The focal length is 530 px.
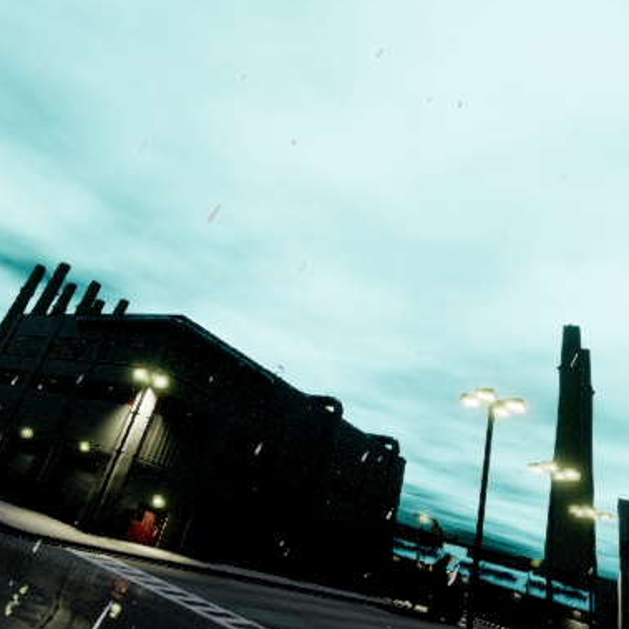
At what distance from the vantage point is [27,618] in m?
14.4

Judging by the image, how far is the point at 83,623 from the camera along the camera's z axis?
51.4ft

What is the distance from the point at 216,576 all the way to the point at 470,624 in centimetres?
2185

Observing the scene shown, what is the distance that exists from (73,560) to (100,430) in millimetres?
14608

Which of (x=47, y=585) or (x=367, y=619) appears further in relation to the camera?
(x=367, y=619)

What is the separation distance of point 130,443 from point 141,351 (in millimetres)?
7188

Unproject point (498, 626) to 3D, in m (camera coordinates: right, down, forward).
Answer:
(27.00, 44.90, 85.57)

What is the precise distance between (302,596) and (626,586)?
835 inches

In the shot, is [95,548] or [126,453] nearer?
[95,548]

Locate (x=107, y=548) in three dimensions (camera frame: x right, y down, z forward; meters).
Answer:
(-11.25, 12.33, 30.77)

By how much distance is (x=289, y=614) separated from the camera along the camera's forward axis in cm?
2995

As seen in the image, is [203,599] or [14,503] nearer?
[203,599]

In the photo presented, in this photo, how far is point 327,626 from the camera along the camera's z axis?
30.1 m

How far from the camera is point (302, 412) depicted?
52681mm

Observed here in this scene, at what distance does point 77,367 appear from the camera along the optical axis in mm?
44462

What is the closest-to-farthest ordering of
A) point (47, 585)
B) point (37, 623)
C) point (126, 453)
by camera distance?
1. point (37, 623)
2. point (47, 585)
3. point (126, 453)

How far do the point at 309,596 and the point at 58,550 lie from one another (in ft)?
72.7

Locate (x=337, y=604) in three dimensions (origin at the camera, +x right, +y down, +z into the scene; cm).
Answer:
(170, 2140, 4358)

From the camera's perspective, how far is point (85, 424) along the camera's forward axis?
40.4 metres

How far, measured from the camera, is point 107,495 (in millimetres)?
35664

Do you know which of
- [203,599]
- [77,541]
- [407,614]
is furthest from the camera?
[407,614]

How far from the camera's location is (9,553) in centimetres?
2215

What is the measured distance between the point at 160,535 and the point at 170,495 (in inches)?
101
